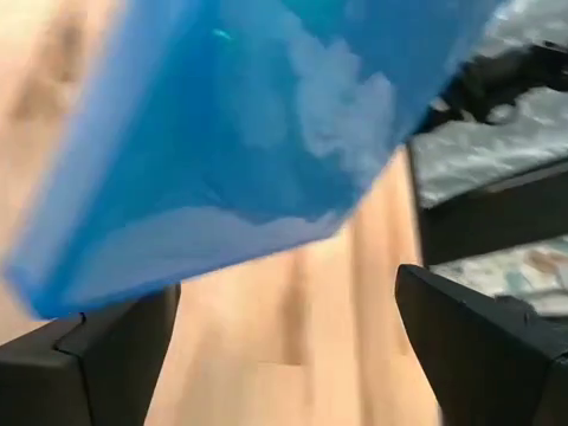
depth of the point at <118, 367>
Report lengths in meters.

0.068 m.

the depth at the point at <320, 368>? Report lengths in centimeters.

17.7 cm.

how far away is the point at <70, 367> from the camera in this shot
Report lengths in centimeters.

5.3 cm.

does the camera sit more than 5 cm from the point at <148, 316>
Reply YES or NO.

YES.

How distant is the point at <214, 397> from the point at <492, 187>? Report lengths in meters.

2.323 m.

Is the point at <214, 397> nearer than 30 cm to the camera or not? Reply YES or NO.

YES.

